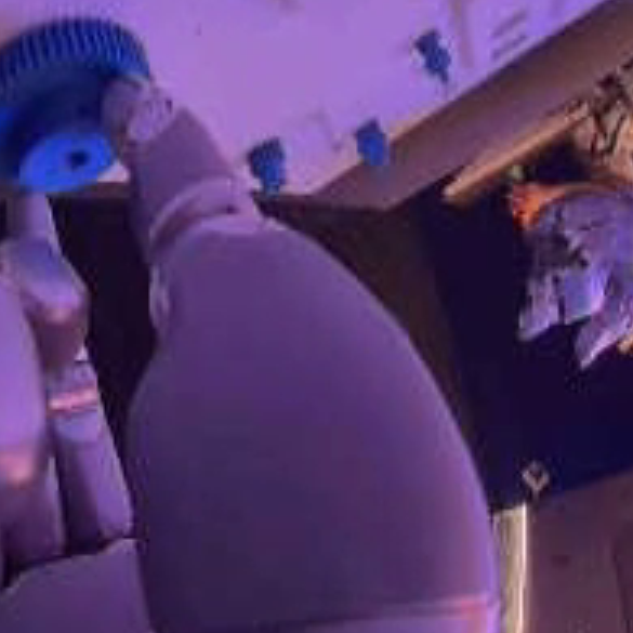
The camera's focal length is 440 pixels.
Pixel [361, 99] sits 26 cm from the camera.
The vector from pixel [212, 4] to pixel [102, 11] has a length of 4 cm.
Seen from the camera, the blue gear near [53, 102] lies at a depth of 9 cm.
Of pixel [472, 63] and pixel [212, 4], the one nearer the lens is pixel [212, 4].
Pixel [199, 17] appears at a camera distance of 12 cm.
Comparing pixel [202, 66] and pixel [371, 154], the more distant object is pixel [371, 154].
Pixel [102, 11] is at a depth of 9 cm.
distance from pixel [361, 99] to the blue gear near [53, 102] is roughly 20 cm
